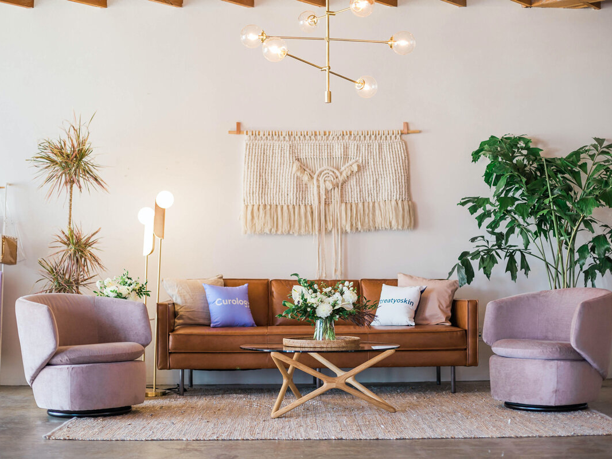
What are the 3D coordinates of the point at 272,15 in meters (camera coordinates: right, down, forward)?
(-0.29, -1.89, 5.60)

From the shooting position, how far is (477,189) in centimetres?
556

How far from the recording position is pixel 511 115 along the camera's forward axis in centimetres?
562

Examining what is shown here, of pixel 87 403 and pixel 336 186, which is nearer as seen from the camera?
pixel 87 403

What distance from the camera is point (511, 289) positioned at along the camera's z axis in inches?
217

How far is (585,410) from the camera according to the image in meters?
3.90

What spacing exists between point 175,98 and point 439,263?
2686 millimetres

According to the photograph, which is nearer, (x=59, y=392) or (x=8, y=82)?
(x=59, y=392)

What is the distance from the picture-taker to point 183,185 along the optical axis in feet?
17.8

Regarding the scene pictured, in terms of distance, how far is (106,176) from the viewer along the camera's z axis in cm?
540

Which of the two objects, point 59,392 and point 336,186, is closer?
point 59,392

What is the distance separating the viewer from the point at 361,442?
3.14 meters

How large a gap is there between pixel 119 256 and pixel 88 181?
0.68 meters

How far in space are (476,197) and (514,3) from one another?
1812 millimetres

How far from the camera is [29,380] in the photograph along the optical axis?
3.77m

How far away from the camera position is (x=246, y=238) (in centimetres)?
544

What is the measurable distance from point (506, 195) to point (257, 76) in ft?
7.69

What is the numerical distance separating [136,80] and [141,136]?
49 cm

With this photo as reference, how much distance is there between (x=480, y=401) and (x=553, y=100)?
9.40ft

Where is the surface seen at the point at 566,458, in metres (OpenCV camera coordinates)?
(1.16, 1.02, 2.83)

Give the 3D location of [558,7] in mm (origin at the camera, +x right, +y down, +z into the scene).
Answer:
(2253, -1984, 5685)
